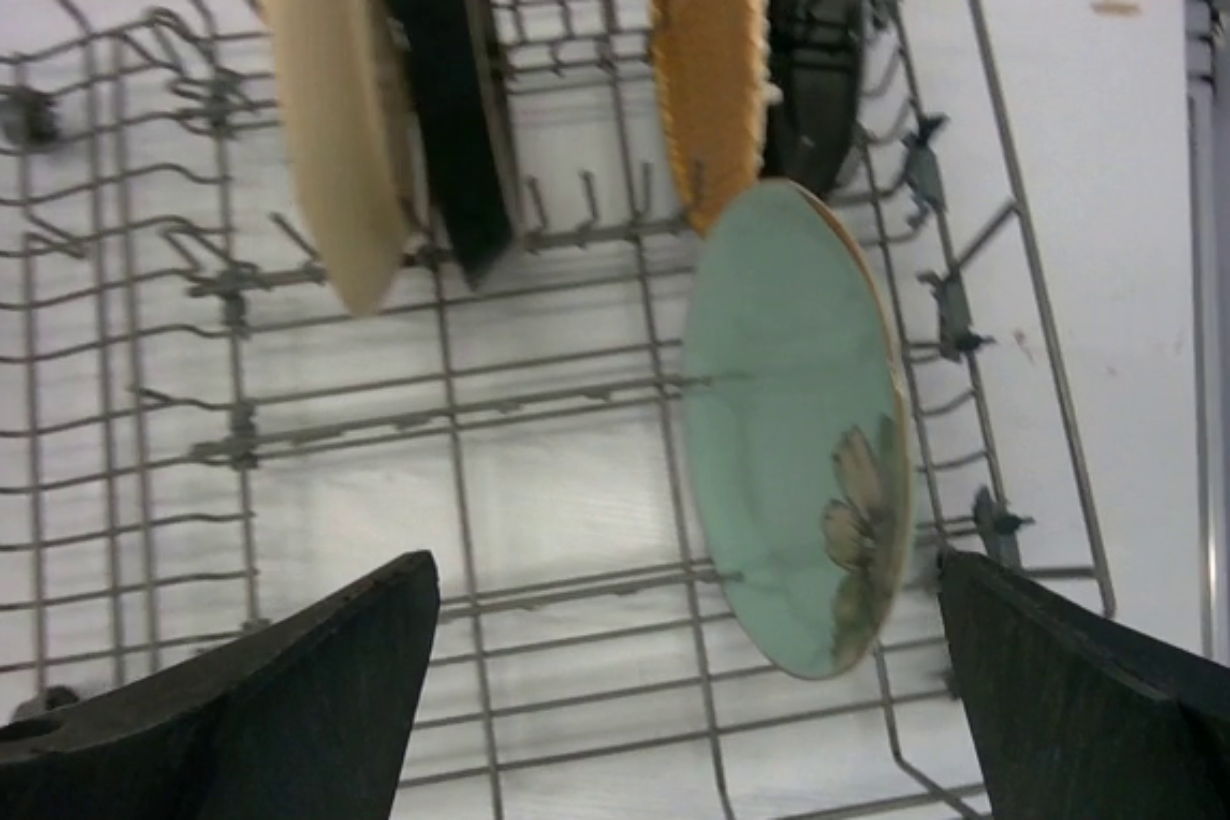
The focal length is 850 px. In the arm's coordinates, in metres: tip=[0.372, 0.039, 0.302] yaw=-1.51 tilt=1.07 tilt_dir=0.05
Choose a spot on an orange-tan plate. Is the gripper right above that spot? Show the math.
Orange-tan plate: at (709, 52)
Going straight down, the gripper lands at: (678, 618)
Error right in the picture: about 0.014 m
Error up in the picture: about 0.239 m
Picture right, in the arm's axes = (cos(yaw), sin(yaw)) = (cos(-1.51), sin(-1.51)) = (0.061, -0.998)
Picture up, in the arm's axes = (-sin(yaw), cos(yaw)) = (0.998, 0.061)
Move = error right * picture right + error up * picture up = 0.014 * (0.061, -0.998) + 0.239 * (0.998, 0.061) = (0.239, 0.001) m
Target = tip + move = (0.372, 0.039) + (0.239, 0.001) = (0.611, 0.040) m
Distance to move = sqrt(0.239^2 + 0.001^2) = 0.239 m
Lined up (within 0.02 m)? 0.239 >= 0.02, so no
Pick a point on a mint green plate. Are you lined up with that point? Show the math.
Mint green plate: at (784, 438)
Going straight down, the gripper lands at: (678, 618)
Error right in the picture: about 0.044 m
Error up in the picture: about 0.071 m
Picture right, in the arm's axes = (cos(yaw), sin(yaw)) = (cos(-1.51), sin(-1.51)) = (0.061, -0.998)
Picture up, in the arm's axes = (-sin(yaw), cos(yaw)) = (0.998, 0.061)
Move = error right * picture right + error up * picture up = 0.044 * (0.061, -0.998) + 0.071 * (0.998, 0.061) = (0.074, -0.040) m
Target = tip + move = (0.372, 0.039) + (0.074, -0.040) = (0.446, -0.001) m
Distance to move = sqrt(0.074^2 + (-0.040)^2) = 0.084 m
Lined up (within 0.02 m)? 0.084 >= 0.02, so no
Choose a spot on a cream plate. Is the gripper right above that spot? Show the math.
Cream plate: at (333, 95)
Going straight down, the gripper lands at: (678, 618)
Error right in the picture: about -0.119 m
Error up in the picture: about 0.172 m
Picture right, in the arm's axes = (cos(yaw), sin(yaw)) = (cos(-1.51), sin(-1.51)) = (0.061, -0.998)
Picture up, in the arm's axes = (-sin(yaw), cos(yaw)) = (0.998, 0.061)
Move = error right * picture right + error up * picture up = -0.119 * (0.061, -0.998) + 0.172 * (0.998, 0.061) = (0.164, 0.129) m
Target = tip + move = (0.372, 0.039) + (0.164, 0.129) = (0.536, 0.168) m
Distance to move = sqrt(0.164^2 + 0.129^2) = 0.209 m
Lined up (within 0.02 m)? 0.209 >= 0.02, so no
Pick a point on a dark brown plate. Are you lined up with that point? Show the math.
Dark brown plate: at (451, 95)
Going straight down, the gripper lands at: (678, 618)
Error right in the picture: about -0.079 m
Error up in the picture: about 0.173 m
Picture right, in the arm's axes = (cos(yaw), sin(yaw)) = (cos(-1.51), sin(-1.51)) = (0.061, -0.998)
Picture up, in the arm's axes = (-sin(yaw), cos(yaw)) = (0.998, 0.061)
Move = error right * picture right + error up * picture up = -0.079 * (0.061, -0.998) + 0.173 * (0.998, 0.061) = (0.168, 0.089) m
Target = tip + move = (0.372, 0.039) + (0.168, 0.089) = (0.540, 0.128) m
Distance to move = sqrt(0.168^2 + 0.089^2) = 0.190 m
Lined up (within 0.02 m)? 0.190 >= 0.02, so no
